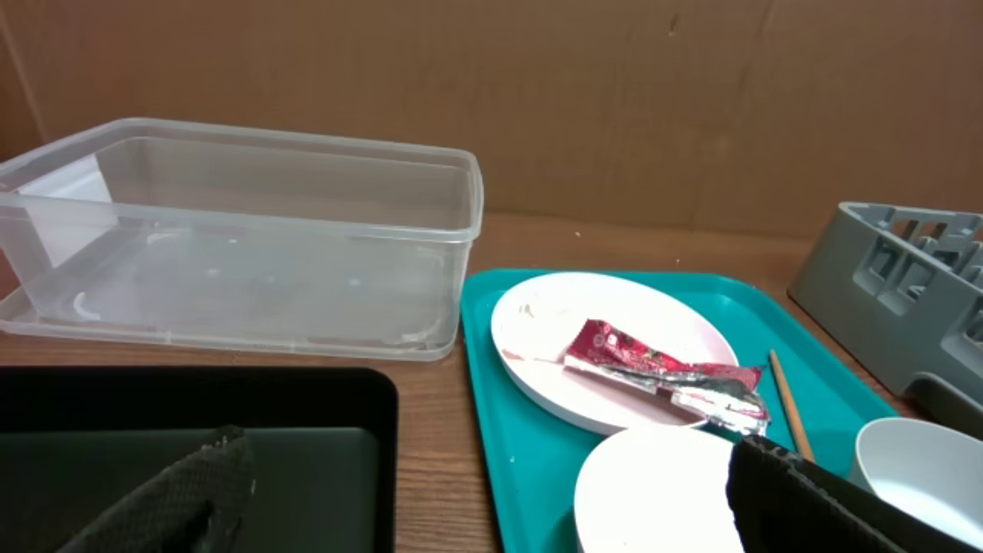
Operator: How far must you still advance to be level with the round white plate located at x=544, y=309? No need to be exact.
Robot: approximately 29 cm
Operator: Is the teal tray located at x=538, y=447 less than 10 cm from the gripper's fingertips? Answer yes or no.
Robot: no
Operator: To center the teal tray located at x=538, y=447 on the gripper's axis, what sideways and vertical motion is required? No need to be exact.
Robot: 3 cm to the right, then 16 cm down
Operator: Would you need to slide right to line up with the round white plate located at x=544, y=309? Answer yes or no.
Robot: yes
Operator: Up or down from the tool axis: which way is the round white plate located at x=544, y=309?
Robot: down
